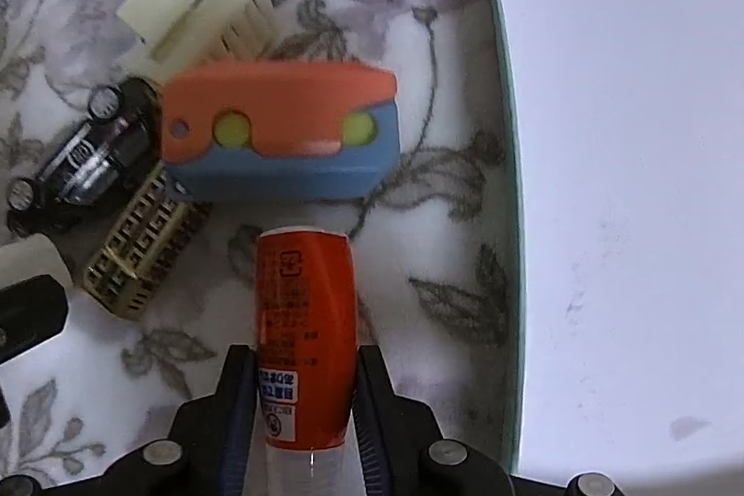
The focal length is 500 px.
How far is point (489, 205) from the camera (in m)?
0.146
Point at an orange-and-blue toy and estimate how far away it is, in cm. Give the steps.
Location: (269, 130)
Opposite edges: (161, 132), (398, 129)
Size in pixels = √((398 − 161)² + (132 − 129)²) = 237 px
Physical size ≈ 6.9 cm
Distance from the camera = focal length × physical size / size in pixels = 500 × 6.9 / 237 = 14.6 cm
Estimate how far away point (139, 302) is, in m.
0.157
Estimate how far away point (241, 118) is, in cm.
13.8
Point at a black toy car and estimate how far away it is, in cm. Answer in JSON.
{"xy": [95, 169], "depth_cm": 15.6}
